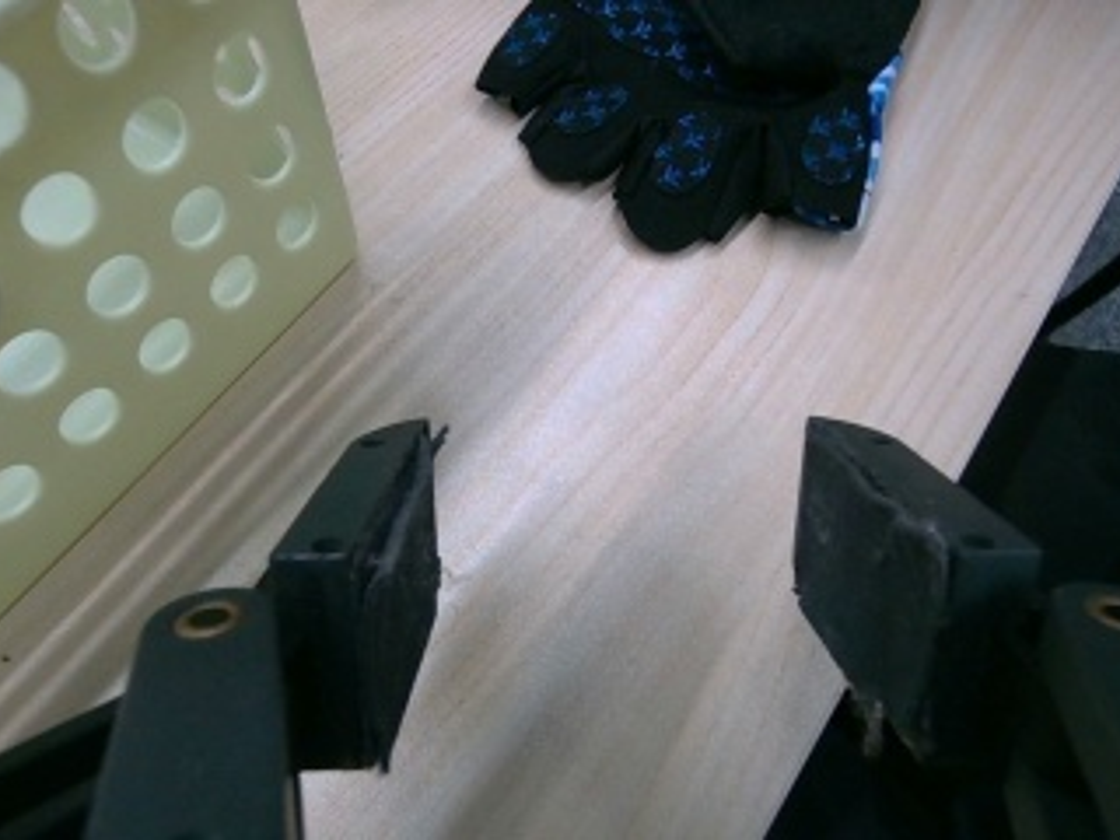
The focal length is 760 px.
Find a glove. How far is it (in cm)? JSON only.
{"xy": [733, 141], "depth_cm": 15.8}
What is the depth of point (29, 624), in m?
0.119
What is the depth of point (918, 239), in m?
0.158
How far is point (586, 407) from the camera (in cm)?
13.9
